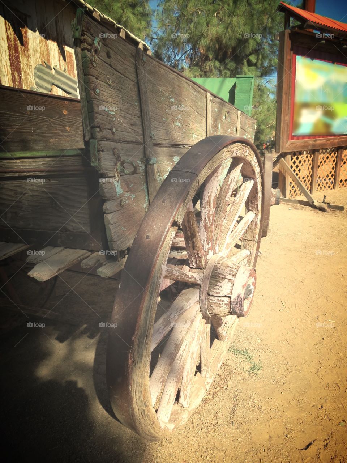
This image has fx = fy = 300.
Q1. The length of the wooden wheel spoke @ (177, 372) is what in centimeters?
A1. approximately 46 cm

Q2. Can you measure the wagon wheel @ (208, 295) to the wooden wheel spoke @ (177, 372) in centimeters?
A2. approximately 33 cm

Q3. What would the wagon wheel @ (208, 295) measure tip to tip in centimeters?
A3. approximately 130 cm

